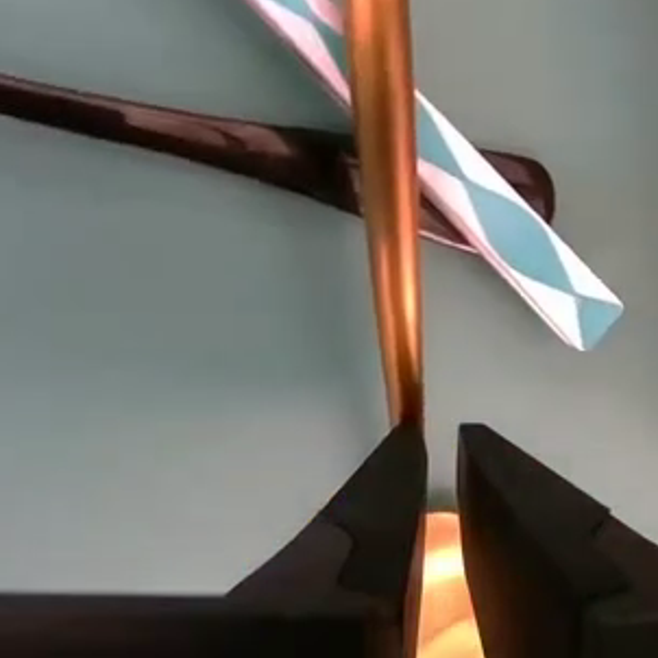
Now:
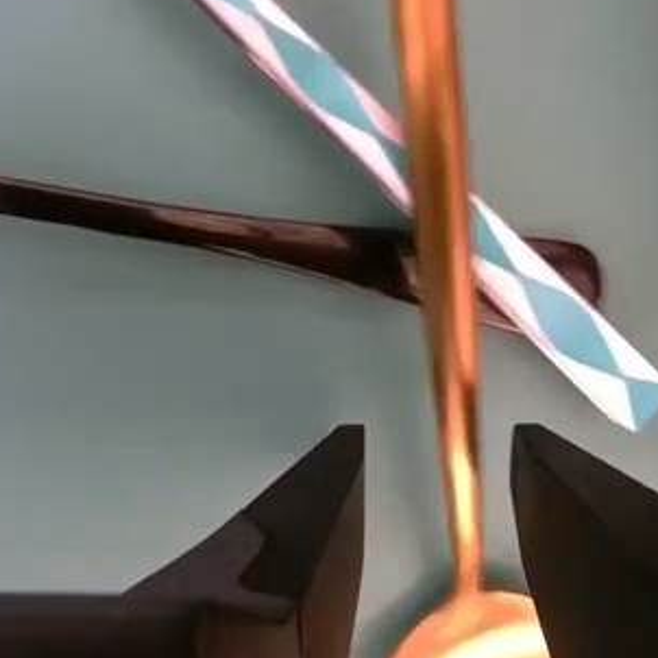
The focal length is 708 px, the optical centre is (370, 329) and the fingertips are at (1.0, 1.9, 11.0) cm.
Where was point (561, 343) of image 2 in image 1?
[509, 255]
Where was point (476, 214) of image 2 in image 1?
[421, 112]
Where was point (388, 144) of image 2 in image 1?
[325, 31]
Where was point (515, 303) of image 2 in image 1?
[460, 210]
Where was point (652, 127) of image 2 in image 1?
[607, 30]
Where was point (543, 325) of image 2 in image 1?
[490, 235]
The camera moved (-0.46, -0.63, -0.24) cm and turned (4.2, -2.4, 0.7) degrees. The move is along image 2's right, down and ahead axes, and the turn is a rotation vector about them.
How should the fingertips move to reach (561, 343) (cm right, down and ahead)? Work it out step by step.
In image 1: (509, 255)
Lens distortion: small
Corrected for the turn = (509, 255) rotated by (-4.2, 2.4, -0.7) degrees = (539, 305)
Shift in y = 305 − 343 = -38 px
Pixels from centre = 305 − 329 = -24 px
Depth = (focal length × move down − pixels from centre × move ahead) ÷ shift = (708 × (-0.63) − (-24) × (-0.24)) ÷ (-38) = (-446.04 − 5.76) ÷ (-38) = -451.8 ÷ (-38) = 11.9 cm
Right of the camera = (x − centre x) × depth ÷ focal length = (561 − 370) × 11.9 ÷ 708 = 3.2 cm
Down from the camera = (y − centre y) × depth ÷ focal length = (343 − 329) × 11.9 ÷ 708 = 0.2 cm
From the fingertips = (right, down, depth) − fingertips = (3.2, 0.2, 11.9) − (1.0, 1.9, 11.0) = (2.2, -1.7, 0.9) cm
Between the fingers? maybe
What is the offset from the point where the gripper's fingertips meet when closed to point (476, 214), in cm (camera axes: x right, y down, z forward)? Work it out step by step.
In image 1: (421, 112)
Lens distortion: small
Corrected for the turn = (421, 112) rotated by (-4.2, 2.4, -0.7) degrees = (447, 166)
Shift in y = 166 − 214 = -48 px
Pixels from centre = 166 − 329 = -163 px
Depth = (focal length × move down − pixels from centre × move ahead) ÷ shift = (708 × (-0.63) − (-163) × (-0.24)) ÷ (-48) = (-446.04 − 39.12) ÷ (-48) = -485.16 ÷ (-48) = 10.1 cm
Right of the camera = (x − centre x) × depth ÷ focal length = (476 − 370) × 10.1 ÷ 708 = 1.5 cm
Down from the camera = (y − centre y) × depth ÷ focal length = (214 − 329) × 10.1 ÷ 708 = -1.6 cm
From the fingertips = (right, down, depth) − fingertips = (1.5, -1.6, 10.1) − (1.0, 1.9, 11.0) = (0.5, -3.5, -0.9) cm
Between the fingers? no
